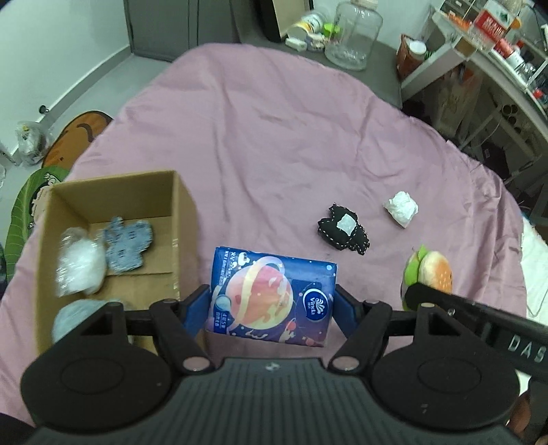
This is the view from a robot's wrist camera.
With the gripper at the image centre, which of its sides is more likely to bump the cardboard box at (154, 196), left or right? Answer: left
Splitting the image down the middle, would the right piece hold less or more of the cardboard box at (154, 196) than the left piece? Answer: less
